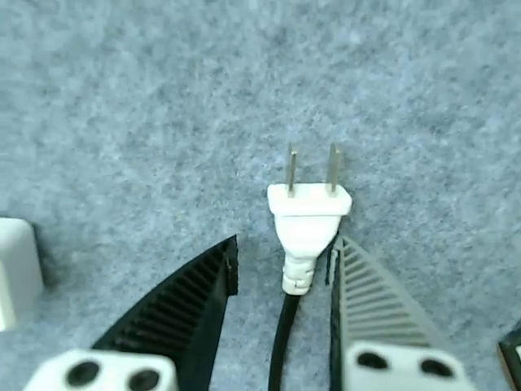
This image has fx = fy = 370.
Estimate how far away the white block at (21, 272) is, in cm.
11.2
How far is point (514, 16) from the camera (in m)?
0.098
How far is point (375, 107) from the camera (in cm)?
10.7
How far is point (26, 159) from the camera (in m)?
0.108
